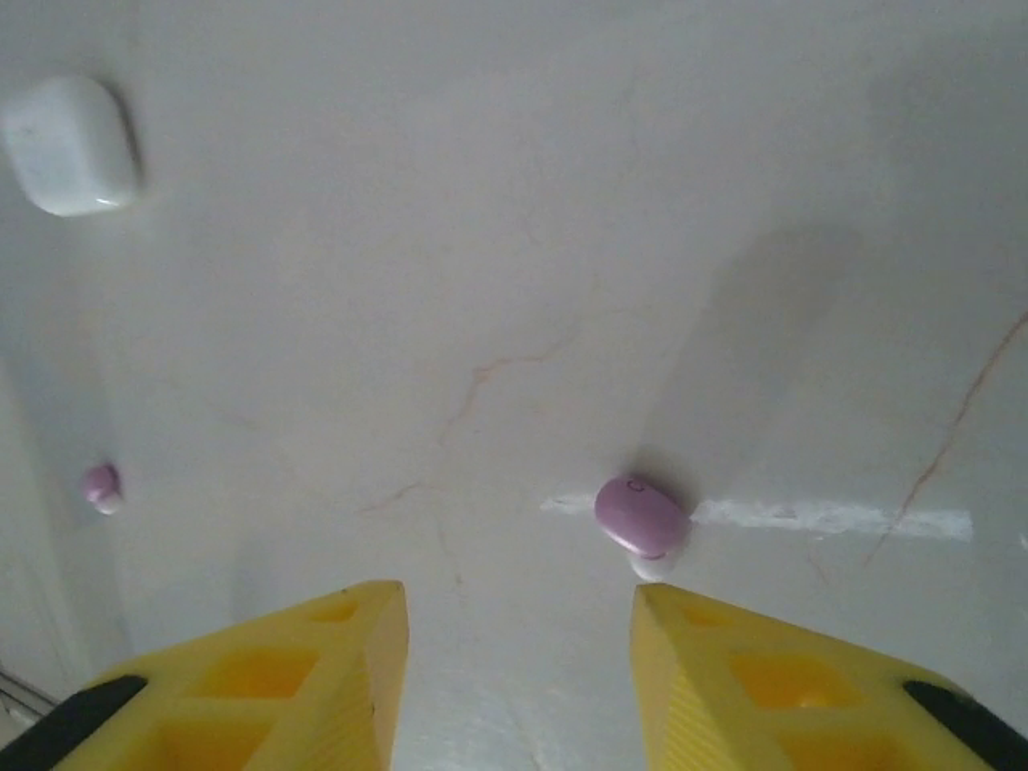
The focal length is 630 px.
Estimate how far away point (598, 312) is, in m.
0.150
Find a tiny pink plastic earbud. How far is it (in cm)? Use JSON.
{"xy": [101, 482], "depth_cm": 32.4}
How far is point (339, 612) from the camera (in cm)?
8.0
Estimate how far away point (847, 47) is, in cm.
10.8
